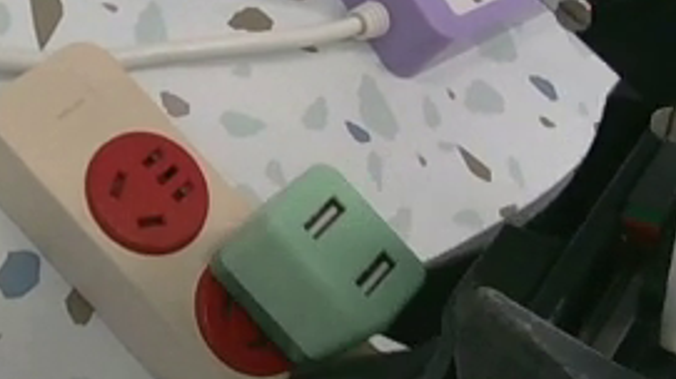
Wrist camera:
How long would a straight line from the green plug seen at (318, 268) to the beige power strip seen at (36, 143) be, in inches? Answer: 3.4 in.
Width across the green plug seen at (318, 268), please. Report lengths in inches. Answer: 1.7 in.
